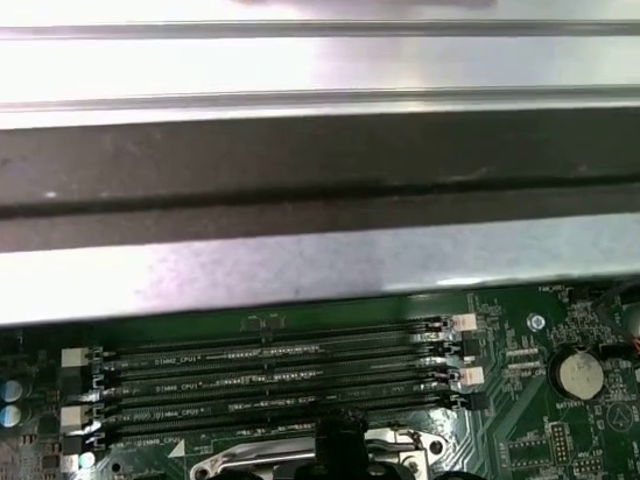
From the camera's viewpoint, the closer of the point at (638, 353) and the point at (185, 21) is the point at (638, 353).
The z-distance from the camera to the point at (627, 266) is 2.0 in.
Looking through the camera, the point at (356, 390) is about 7.4 in away.
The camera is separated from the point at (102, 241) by 1.7 in.
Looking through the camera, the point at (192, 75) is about 8.8 in away.
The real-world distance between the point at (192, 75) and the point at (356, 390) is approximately 6.5 in.
